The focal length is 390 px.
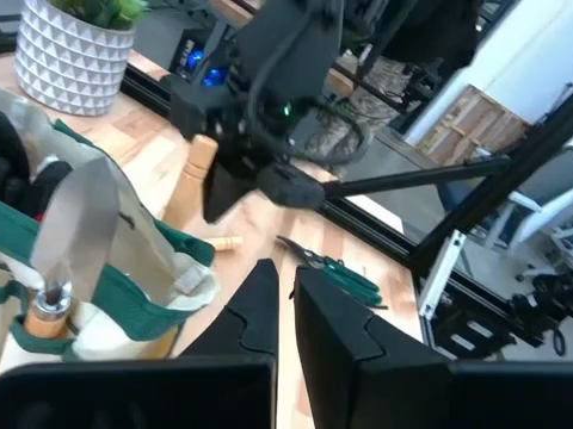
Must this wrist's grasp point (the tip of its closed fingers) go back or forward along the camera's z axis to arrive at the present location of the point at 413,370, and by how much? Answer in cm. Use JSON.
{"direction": "back", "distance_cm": 6.4}

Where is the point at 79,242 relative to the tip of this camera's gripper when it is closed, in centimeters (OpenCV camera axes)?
(-8.6, -0.9, 4.1)

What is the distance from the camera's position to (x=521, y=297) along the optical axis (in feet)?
2.444

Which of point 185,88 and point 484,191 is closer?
point 185,88

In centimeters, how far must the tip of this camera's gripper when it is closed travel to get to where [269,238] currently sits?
42.9

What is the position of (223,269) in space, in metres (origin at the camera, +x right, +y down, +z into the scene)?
(-0.073, 0.064, 0.442)

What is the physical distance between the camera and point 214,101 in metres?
0.307

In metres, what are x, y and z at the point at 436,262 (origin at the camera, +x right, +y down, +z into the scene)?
(0.240, 0.078, 0.639)

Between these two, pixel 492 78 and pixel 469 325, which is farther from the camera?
pixel 492 78

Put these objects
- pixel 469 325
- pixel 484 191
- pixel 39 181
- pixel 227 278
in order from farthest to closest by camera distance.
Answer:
pixel 469 325 > pixel 484 191 > pixel 227 278 > pixel 39 181

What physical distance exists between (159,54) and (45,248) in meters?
3.198

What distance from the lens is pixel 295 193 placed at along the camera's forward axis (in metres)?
0.319

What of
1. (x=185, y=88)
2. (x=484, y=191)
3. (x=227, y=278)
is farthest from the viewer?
(x=484, y=191)

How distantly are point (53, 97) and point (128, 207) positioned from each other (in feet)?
1.206

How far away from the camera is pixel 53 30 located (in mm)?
437

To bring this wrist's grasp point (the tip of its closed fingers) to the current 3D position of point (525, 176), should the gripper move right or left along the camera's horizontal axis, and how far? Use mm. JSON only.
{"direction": "right", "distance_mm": 337}

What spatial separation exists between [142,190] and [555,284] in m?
0.677

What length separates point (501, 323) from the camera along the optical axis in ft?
2.314

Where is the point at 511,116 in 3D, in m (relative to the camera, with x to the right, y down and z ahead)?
(2.234, -0.982, 4.007)

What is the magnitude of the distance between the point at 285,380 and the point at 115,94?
1.477 ft

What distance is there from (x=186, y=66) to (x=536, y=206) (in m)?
2.114

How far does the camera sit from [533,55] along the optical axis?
3.668 meters

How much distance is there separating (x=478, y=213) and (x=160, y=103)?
0.539 metres

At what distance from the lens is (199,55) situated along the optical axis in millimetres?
2260

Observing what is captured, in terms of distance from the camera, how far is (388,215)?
820 mm

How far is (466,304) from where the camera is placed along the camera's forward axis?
70.0 cm

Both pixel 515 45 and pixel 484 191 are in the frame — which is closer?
pixel 484 191
